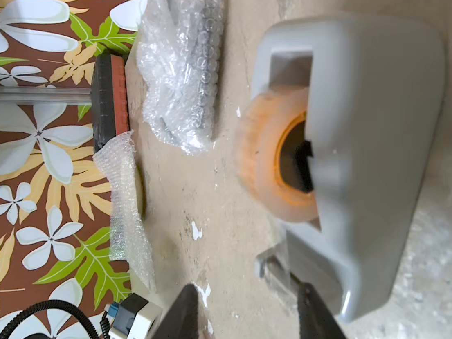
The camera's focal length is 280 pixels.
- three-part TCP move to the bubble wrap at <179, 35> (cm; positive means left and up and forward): [5.3, 6.1, 16.9]
